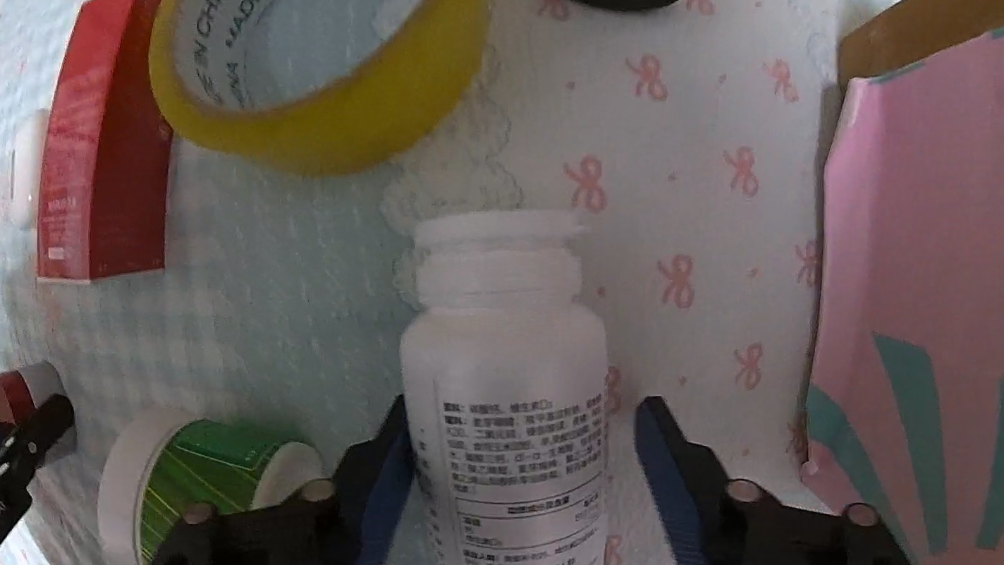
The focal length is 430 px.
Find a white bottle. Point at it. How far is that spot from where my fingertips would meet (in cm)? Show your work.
Where the fingertips would meet: at (531, 415), depth: about 12.9 cm
White bottle: at (504, 363), depth: about 9.1 cm
Forward = object depth - fingertip depth = 9.1 - 12.9 = -3.8 cm
Right of the fingertips: about -0.6 cm
Down from the fingertips: about -2.2 cm
Total distance = sqrt(forward^2 + right^2 + down^2) = sqrt((-3.8)^2 + (-0.6)^2 + (-2.2)^2) = 4.4 cm
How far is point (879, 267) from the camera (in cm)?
10.7
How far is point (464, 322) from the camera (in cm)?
9.5
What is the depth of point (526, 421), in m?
0.092
